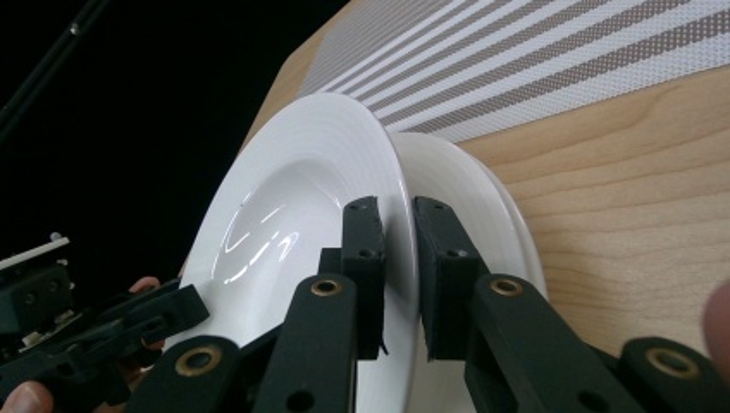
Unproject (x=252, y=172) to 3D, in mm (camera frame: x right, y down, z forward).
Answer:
(-66, -21, 222)

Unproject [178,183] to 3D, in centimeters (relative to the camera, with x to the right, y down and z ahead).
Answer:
(-59.1, -7.8, 118.8)

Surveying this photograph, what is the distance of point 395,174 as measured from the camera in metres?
0.102

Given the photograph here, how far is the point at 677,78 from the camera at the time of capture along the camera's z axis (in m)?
0.138

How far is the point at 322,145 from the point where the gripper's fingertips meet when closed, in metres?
0.080

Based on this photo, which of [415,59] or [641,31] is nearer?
[641,31]

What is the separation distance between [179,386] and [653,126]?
16.7 cm

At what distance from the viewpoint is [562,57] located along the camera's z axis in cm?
18.5

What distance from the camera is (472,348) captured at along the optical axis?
2.91 inches

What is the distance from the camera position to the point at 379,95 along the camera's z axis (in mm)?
327

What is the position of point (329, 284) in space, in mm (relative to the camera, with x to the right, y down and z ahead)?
(-7, 15, 75)

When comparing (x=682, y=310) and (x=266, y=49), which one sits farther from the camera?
(x=266, y=49)

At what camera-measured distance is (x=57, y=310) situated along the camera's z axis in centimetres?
24.4

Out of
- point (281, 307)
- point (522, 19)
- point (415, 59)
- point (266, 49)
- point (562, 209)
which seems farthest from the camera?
point (266, 49)

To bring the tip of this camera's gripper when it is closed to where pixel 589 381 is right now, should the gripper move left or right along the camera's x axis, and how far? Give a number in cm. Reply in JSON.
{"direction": "right", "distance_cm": 2.1}

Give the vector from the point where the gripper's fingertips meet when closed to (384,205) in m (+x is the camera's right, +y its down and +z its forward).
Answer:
(-0.003, -0.009, -0.003)

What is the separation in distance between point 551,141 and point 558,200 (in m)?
0.031

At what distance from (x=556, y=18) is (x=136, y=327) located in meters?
0.289

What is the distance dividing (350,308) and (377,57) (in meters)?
0.346

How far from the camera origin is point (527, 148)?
0.579 ft

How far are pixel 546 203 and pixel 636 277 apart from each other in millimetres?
45

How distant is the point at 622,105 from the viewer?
150mm

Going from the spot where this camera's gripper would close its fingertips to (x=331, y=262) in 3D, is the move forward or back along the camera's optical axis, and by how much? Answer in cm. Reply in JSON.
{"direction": "back", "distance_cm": 2.1}

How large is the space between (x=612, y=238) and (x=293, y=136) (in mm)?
148

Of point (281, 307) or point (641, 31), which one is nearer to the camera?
point (641, 31)

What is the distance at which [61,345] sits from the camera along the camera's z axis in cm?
21.0

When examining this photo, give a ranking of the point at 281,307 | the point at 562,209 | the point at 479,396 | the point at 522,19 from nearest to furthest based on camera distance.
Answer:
1. the point at 479,396
2. the point at 562,209
3. the point at 281,307
4. the point at 522,19
